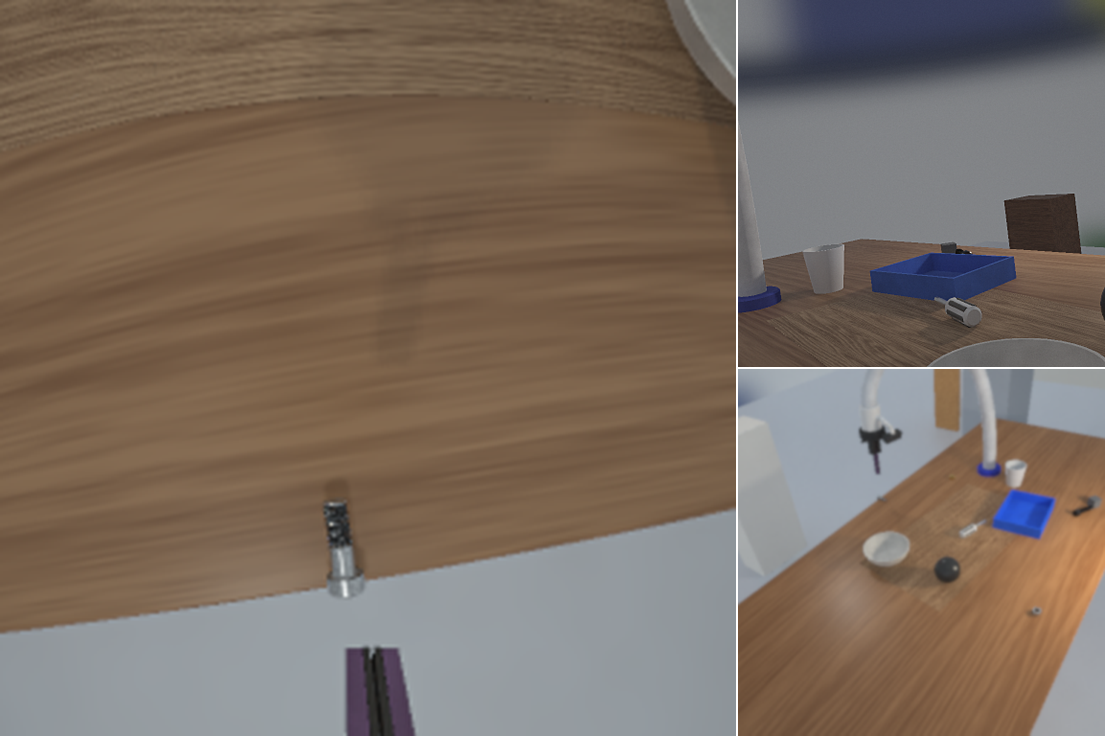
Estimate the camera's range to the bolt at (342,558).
0.237 meters

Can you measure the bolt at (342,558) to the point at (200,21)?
0.232 meters

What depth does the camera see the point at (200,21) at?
0.235 meters

